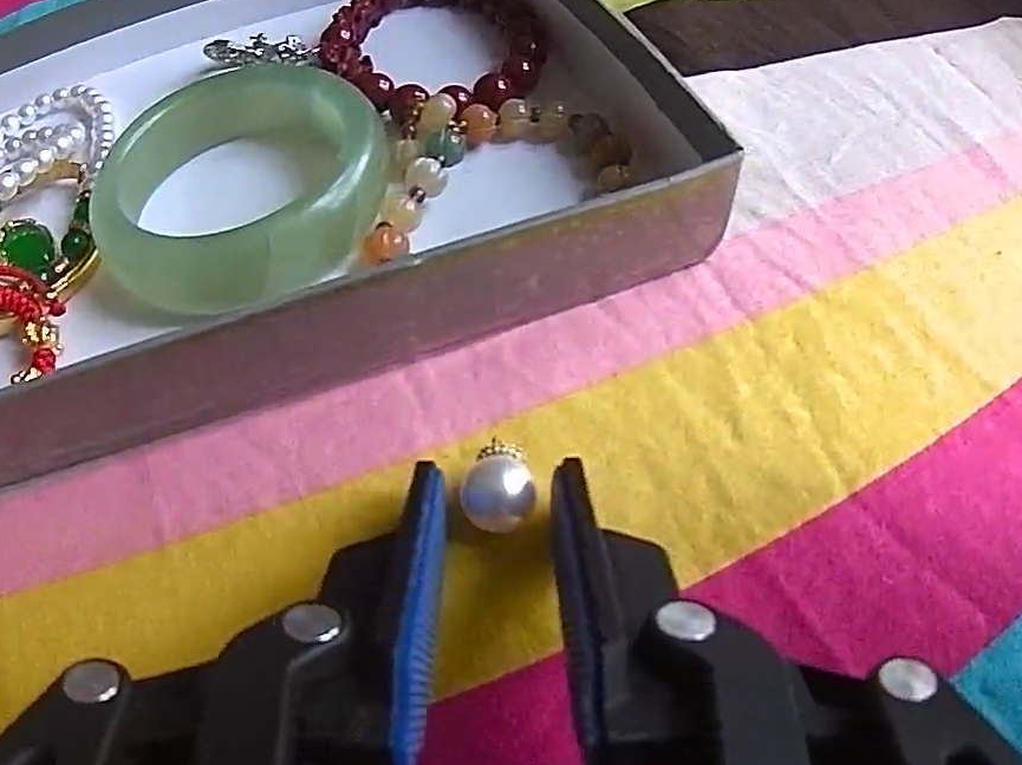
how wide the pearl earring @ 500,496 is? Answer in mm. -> around 14 millimetres
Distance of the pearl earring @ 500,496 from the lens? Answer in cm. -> around 12.1 centimetres
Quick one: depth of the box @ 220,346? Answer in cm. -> around 12.4 centimetres
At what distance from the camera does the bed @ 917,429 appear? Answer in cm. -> around 13.6 centimetres
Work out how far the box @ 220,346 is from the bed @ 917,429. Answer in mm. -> around 141 millimetres
